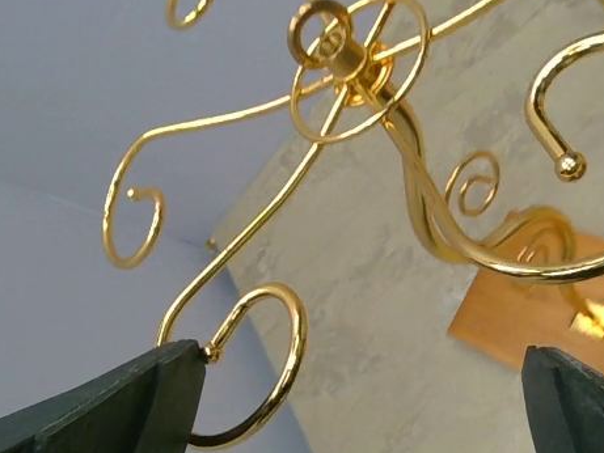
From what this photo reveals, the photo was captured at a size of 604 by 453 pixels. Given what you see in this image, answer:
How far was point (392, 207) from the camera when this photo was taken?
57.6cm

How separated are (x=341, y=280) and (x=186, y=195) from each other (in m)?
0.26

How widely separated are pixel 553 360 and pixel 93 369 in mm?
474

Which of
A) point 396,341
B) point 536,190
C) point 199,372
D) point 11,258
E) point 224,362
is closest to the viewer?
point 199,372

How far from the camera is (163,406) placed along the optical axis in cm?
12.7

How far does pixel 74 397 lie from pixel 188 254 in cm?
66.6

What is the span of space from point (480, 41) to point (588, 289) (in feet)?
0.97

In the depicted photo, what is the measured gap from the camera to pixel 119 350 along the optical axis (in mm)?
559

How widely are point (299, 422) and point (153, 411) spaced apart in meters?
0.48

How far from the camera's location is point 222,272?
0.76 metres

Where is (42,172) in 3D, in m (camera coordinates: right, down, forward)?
(-0.275, -0.057, 0.659)

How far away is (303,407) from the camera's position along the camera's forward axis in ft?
1.89

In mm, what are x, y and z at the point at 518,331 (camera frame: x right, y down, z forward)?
(169, 82, 416)

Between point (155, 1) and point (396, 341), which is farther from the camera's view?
point (155, 1)

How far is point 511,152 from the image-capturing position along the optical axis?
49.5 centimetres

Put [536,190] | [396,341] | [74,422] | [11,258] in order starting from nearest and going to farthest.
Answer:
[74,422], [536,190], [396,341], [11,258]

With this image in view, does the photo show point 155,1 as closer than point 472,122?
No

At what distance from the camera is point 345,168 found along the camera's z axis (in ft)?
2.11

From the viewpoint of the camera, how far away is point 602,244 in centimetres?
40.3

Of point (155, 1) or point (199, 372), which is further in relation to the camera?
point (155, 1)

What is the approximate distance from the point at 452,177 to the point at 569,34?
0.17 metres

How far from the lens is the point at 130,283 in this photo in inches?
25.65

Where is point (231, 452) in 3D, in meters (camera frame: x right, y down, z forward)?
(-0.065, 0.212, 0.529)
